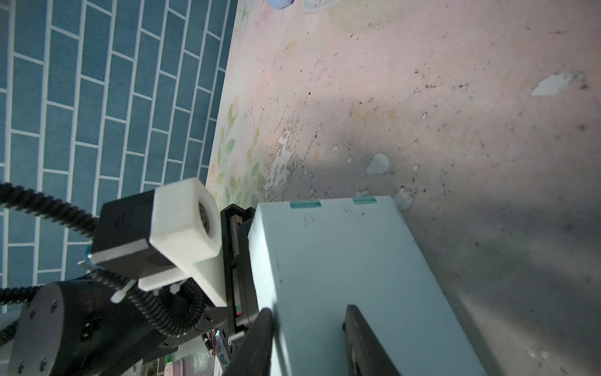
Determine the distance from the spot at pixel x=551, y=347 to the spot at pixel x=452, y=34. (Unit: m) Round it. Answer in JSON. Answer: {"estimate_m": 0.18}
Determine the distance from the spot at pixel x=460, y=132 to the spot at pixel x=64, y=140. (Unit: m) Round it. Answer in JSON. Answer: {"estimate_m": 0.67}
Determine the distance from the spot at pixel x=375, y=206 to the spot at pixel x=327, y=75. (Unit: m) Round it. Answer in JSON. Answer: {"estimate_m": 0.16}
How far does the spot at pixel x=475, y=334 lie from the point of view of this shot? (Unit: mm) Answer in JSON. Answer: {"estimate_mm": 123}
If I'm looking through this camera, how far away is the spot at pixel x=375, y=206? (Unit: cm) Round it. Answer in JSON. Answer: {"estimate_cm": 15}
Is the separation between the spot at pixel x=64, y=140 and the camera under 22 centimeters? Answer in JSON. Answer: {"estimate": false}
